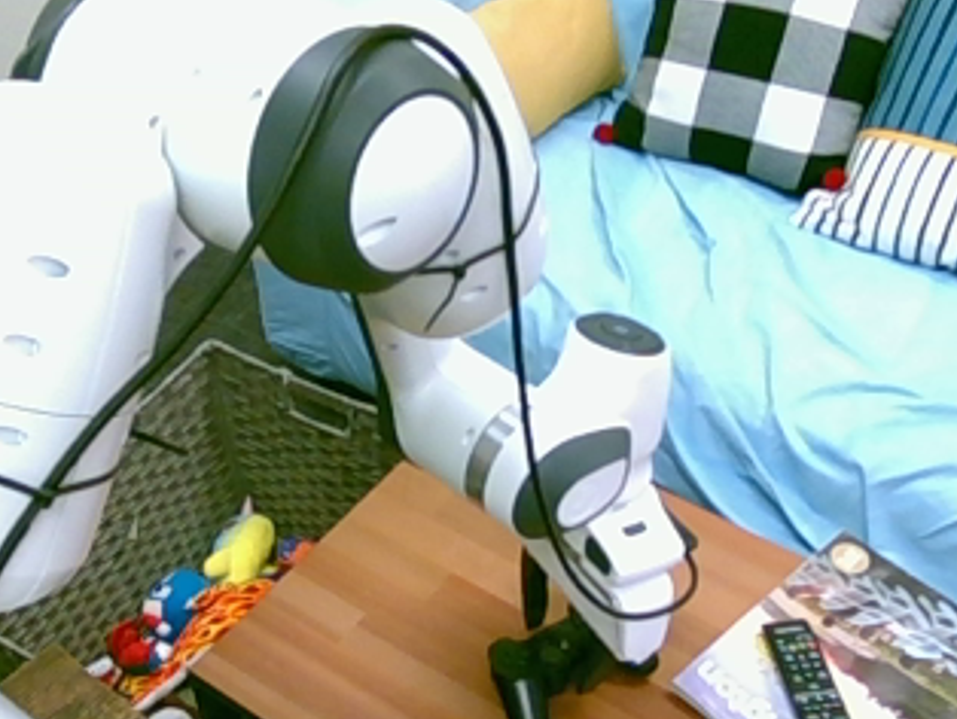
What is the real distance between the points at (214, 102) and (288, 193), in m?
0.049
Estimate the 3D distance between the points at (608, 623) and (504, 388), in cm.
22.5
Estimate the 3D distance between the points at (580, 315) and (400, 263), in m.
0.411
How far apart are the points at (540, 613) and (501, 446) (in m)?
0.314
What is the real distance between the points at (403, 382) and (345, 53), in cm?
40.1
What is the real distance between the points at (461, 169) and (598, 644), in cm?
59.4
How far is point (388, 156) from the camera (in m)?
0.432
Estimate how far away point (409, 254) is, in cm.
46.1
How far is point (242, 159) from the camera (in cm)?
44.4
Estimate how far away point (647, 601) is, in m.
0.906
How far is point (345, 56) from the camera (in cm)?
43.3
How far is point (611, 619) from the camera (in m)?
0.938
